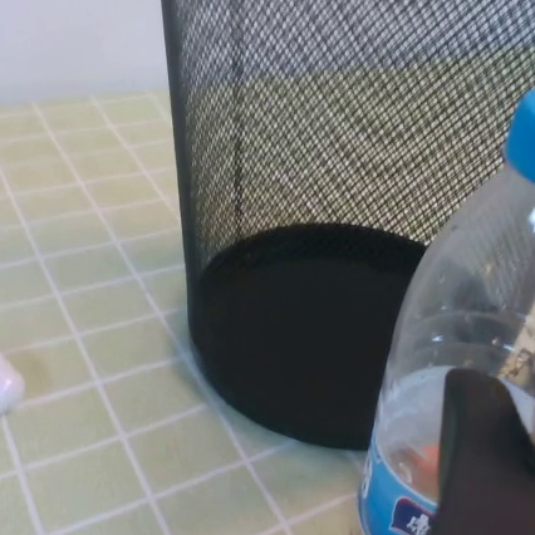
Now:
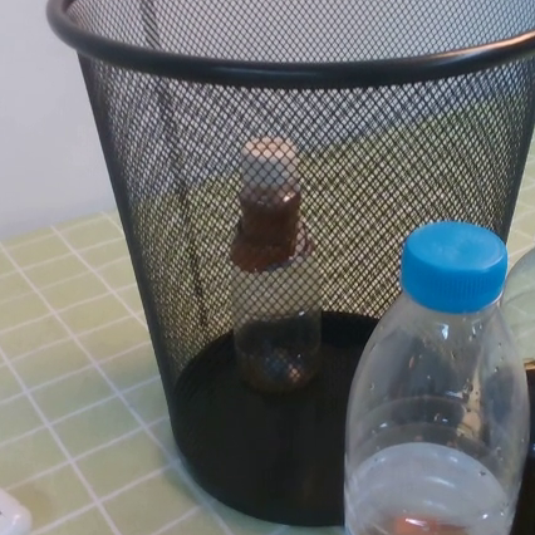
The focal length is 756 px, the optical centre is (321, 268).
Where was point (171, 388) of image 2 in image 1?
[193, 274]
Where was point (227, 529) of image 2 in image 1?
[232, 433]
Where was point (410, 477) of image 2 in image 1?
hidden
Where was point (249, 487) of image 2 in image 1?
[262, 393]
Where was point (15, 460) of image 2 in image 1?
[17, 324]
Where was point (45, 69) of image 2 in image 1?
out of view
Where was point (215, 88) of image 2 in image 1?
out of view
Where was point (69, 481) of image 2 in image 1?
[71, 355]
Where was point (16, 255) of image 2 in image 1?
[50, 120]
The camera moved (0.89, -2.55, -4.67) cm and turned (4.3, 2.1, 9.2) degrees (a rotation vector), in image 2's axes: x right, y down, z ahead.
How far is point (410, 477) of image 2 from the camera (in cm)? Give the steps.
Same point in image 1: hidden, so can't triangulate
Depth ≈ 25.4 cm
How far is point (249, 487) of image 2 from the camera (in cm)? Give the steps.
Same point in image 1: (262, 393)
Lens distortion: small
Without the rotation = (262, 393) rotated by (-4.3, -2.1, -9.2) degrees = (259, 463)
Disparity in y = 463 - 487 = -24 px
Pixels from centre = 463 - 268 = 195 px
Depth = (focal length · move down - pixels from centre · move ahead) / disparity = (756 · (-2.55) - 195 · (-4.67)) / (-24) = (-1927.8 - (-910.65)) / (-24) = -1017.15 / (-24) = 42.4 cm
